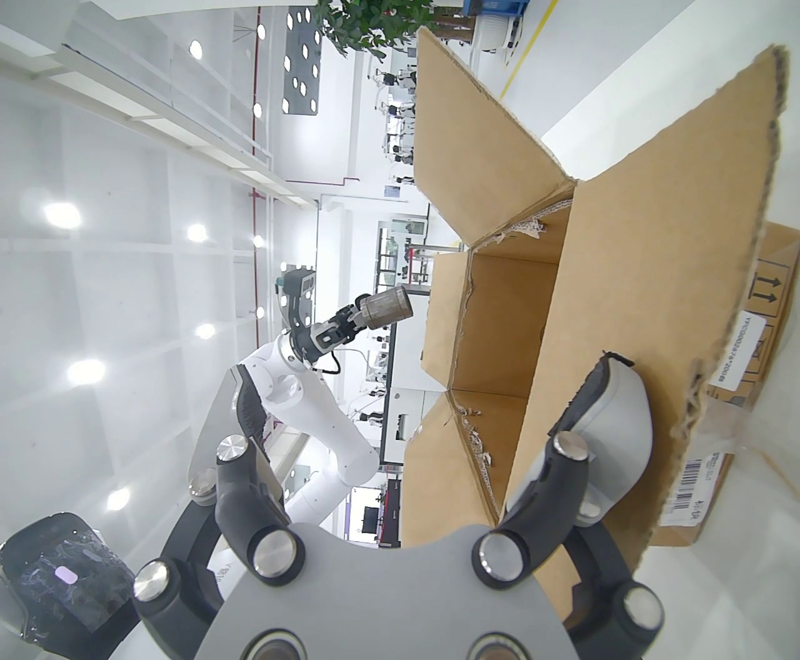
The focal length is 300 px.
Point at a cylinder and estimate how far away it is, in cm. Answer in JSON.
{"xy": [390, 305], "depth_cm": 46.7}
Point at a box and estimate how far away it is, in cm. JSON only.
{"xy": [634, 262], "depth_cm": 10.6}
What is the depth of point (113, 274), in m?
3.11
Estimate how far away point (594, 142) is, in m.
0.42
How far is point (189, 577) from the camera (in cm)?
6.8
